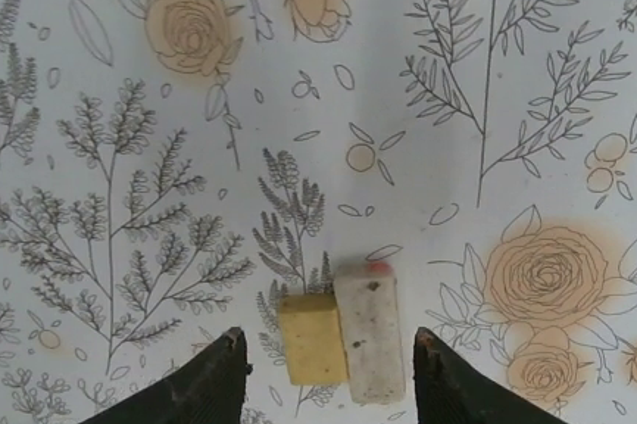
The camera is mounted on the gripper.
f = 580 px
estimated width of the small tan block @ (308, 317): 21 mm
